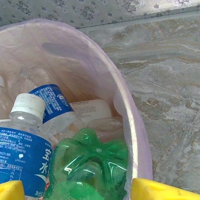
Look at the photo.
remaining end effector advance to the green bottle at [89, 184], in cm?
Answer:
roughly 1.9 centimeters
